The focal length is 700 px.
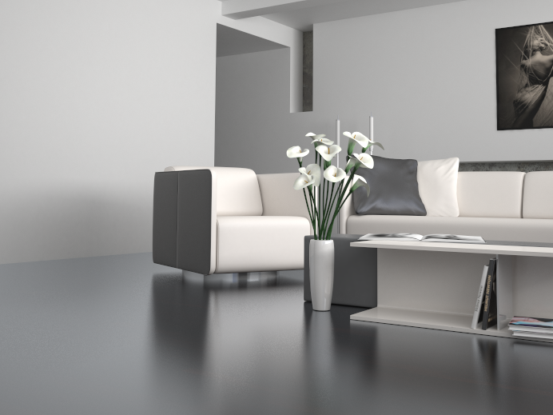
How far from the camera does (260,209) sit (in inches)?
192

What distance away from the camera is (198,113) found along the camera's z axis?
22.3ft

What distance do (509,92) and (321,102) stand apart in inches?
82.1

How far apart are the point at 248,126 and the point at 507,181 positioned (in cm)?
407

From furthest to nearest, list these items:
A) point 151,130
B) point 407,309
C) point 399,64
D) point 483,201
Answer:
1. point 399,64
2. point 151,130
3. point 483,201
4. point 407,309

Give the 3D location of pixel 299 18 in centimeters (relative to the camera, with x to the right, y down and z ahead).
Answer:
(26, -212, 776)

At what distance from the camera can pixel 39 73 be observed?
523cm

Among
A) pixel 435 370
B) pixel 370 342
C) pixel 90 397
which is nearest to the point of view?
pixel 90 397

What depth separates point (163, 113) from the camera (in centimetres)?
639

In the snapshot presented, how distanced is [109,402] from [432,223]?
329cm

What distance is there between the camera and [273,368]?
213 centimetres

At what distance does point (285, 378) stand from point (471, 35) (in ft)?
18.9

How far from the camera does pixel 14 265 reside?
4.98 meters

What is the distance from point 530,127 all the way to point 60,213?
4.34 metres

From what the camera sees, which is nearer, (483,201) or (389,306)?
(389,306)

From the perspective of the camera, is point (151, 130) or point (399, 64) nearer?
point (151, 130)

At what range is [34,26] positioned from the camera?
204 inches

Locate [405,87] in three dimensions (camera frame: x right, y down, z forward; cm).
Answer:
(136, -126, 739)

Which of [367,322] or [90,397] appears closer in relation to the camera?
[90,397]

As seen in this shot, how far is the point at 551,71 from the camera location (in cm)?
658

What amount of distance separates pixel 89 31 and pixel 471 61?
3741mm

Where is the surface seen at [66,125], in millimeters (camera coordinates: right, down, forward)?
(-1657, -648, 5468)

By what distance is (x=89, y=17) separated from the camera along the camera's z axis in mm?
5622
